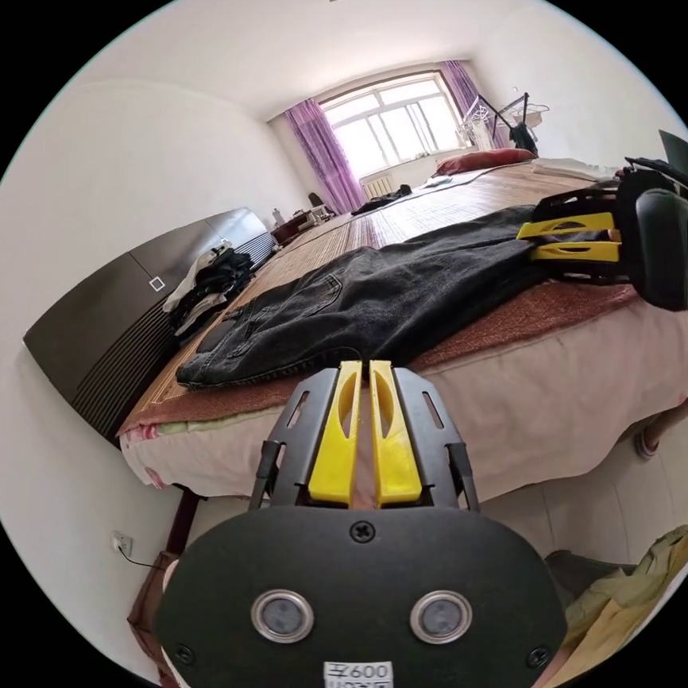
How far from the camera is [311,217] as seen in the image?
3.230 m

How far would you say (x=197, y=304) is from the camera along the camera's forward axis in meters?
1.194

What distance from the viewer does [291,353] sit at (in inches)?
14.62

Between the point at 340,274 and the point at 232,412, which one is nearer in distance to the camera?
the point at 232,412

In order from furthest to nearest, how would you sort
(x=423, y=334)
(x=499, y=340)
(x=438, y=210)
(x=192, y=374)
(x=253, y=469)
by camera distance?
(x=438, y=210)
(x=192, y=374)
(x=253, y=469)
(x=423, y=334)
(x=499, y=340)

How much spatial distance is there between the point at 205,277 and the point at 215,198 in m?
2.062

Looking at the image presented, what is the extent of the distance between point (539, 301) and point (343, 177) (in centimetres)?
592.6

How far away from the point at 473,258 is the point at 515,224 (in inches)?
9.12

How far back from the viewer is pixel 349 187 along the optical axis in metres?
4.770

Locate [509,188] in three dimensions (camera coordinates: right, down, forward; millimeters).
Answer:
(773, -771, 748)

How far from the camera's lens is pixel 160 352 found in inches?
49.79

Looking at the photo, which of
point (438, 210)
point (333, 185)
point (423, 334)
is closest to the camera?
point (423, 334)

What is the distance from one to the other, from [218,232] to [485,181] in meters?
2.608

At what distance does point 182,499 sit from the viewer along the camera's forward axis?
1.103 m

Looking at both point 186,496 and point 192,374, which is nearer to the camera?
point 192,374

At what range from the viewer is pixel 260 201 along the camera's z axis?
323.1 cm

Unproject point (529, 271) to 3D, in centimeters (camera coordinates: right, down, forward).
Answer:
(28.5, -12.0, 26.6)

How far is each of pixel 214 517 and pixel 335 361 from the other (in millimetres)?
1589

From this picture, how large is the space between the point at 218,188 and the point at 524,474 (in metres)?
3.722

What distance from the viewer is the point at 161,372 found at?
3.704ft

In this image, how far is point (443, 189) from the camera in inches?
51.27

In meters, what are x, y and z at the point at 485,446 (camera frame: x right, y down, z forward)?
(0.171, 0.123, 0.219)

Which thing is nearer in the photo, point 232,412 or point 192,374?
point 232,412
